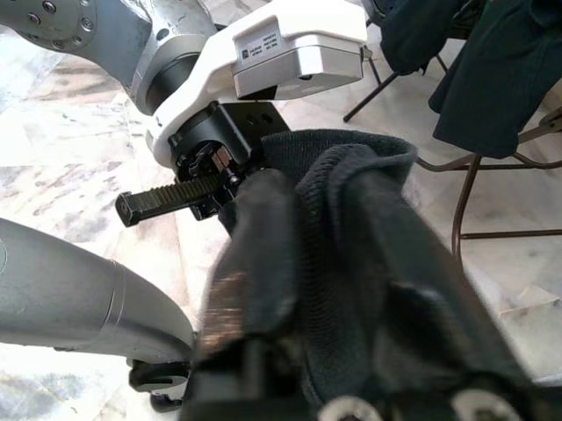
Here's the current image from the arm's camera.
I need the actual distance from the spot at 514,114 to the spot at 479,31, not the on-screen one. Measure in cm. I'd say 15.0 cm.
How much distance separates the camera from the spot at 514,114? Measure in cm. Approximately 45.8 cm.
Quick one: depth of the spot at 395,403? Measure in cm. It's about 6.7 cm away.
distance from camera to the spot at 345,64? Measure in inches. Estimated at 5.1 in.
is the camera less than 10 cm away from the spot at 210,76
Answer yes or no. No
